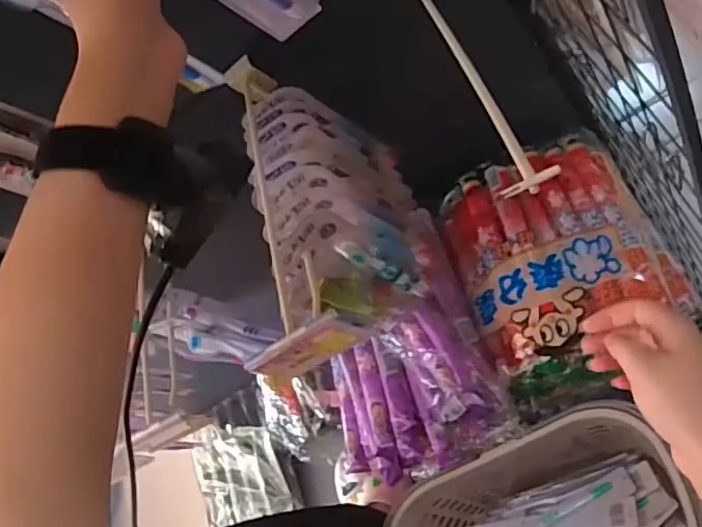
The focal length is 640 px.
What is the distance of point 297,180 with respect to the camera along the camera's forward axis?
0.495m

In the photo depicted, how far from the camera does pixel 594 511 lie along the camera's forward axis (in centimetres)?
67.9

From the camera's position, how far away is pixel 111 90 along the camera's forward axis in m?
0.278

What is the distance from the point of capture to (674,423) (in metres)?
0.317

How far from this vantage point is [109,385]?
0.270 m

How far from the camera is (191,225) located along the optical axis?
12.61 inches

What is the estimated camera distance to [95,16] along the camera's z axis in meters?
0.282

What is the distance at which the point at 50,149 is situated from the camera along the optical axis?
0.919 ft

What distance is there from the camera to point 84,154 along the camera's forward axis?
27.8 cm
